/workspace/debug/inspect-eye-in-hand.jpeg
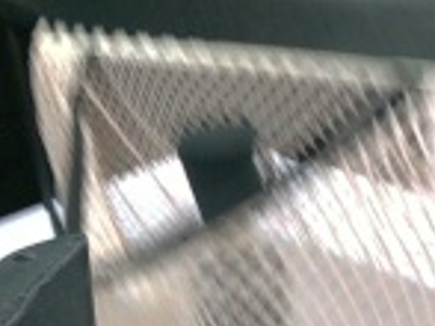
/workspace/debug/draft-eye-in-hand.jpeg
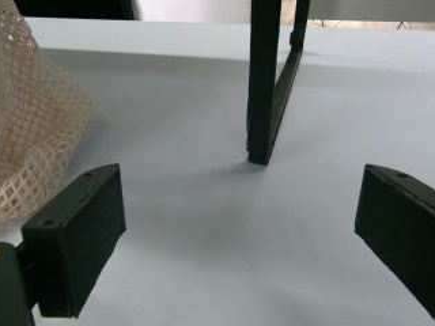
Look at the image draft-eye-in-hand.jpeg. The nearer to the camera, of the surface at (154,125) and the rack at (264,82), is the rack at (264,82).
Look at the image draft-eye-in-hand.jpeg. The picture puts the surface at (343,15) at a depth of 158.9 centimetres.
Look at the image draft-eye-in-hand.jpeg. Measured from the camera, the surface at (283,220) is 15.4 centimetres away.
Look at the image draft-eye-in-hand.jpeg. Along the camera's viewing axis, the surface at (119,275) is 13.6 centimetres out.
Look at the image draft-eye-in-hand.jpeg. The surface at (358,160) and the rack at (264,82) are 8.5 centimetres apart.
